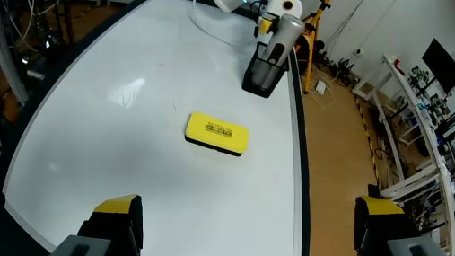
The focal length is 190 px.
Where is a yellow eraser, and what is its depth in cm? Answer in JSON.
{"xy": [223, 136], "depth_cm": 33.1}
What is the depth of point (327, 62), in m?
2.444
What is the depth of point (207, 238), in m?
0.236
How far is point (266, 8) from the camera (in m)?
0.402
